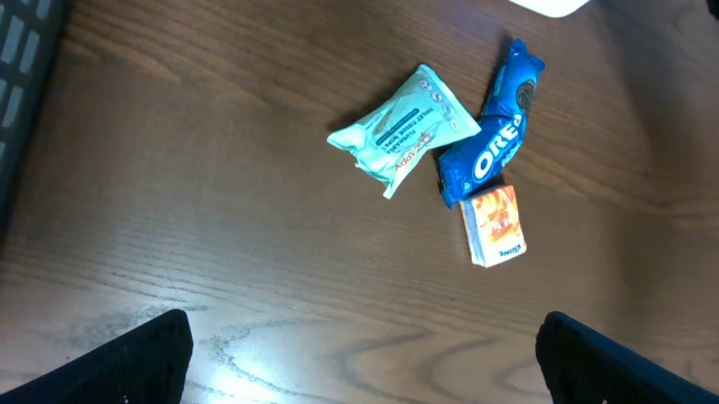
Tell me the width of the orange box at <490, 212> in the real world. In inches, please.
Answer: 2 inches
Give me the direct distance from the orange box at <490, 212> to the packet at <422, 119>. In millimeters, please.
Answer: 118 millimeters
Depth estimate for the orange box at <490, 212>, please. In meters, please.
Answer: 0.36 meters
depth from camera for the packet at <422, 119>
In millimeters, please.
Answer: 319 millimeters
